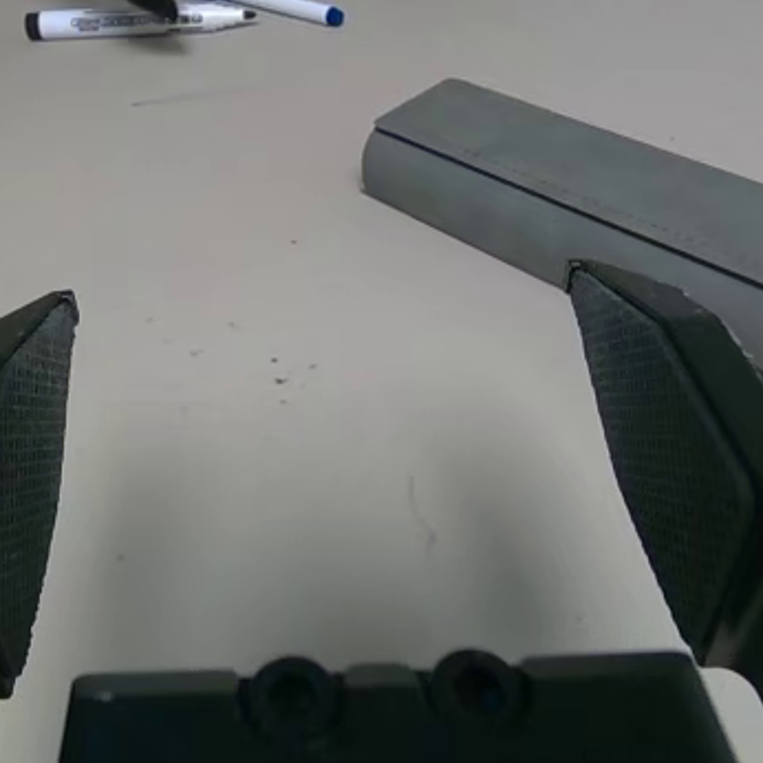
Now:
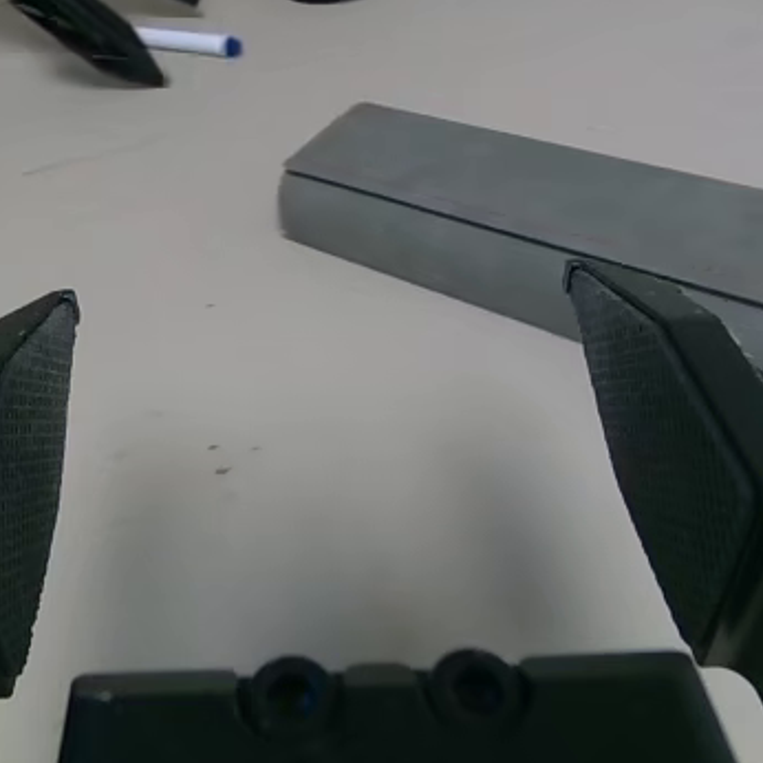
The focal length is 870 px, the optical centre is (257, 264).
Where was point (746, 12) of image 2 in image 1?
out of view
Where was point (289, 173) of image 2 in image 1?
[378, 131]
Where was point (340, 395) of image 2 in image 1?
[398, 335]
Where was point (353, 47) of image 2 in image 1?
[451, 32]
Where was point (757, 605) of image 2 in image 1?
on the gripper
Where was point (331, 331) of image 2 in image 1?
[397, 280]
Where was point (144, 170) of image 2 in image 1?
[239, 117]
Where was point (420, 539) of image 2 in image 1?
[455, 465]
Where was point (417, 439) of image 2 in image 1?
[464, 383]
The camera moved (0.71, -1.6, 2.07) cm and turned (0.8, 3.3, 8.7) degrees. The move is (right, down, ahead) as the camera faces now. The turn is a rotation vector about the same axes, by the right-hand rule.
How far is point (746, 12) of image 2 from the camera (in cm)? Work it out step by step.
In image 1: out of view, so can't triangulate
Depth ≈ 35.7 cm
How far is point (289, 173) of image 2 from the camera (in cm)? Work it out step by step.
In image 1: (378, 131)
Lens distortion: small
Corrected for the turn = (378, 131) rotated by (-0.8, -3.3, -8.7) degrees = (307, 131)
Shift in y = 131 − 173 = -42 px
Pixels from centre = 131 − 264 = -133 px
Depth = (focal length × move down − pixels from centre × move ahead) ÷ shift = (870 × (-1.6) − (-133) × 2.07) ÷ (-42) = (-1392 − (-275.31)) ÷ (-42) = -1116.69 ÷ (-42) = 26.6 cm
